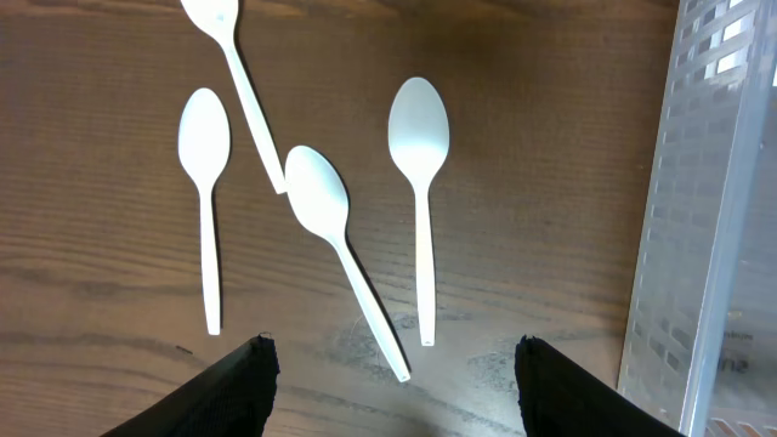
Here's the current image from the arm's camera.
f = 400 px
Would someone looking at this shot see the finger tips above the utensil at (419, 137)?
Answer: Nope.
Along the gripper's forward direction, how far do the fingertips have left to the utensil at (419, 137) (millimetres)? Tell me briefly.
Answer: About 169 millimetres along the axis.
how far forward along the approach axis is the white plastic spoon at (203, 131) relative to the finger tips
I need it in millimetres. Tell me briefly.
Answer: Still 191 millimetres.
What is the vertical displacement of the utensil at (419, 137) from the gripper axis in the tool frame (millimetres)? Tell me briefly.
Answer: 10 millimetres up in the tool frame.
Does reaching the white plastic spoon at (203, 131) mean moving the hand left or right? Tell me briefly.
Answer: Looks like left.
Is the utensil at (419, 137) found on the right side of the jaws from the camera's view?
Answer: yep
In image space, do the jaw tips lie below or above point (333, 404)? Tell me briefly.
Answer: The jaw tips appear above point (333, 404) in the photo.
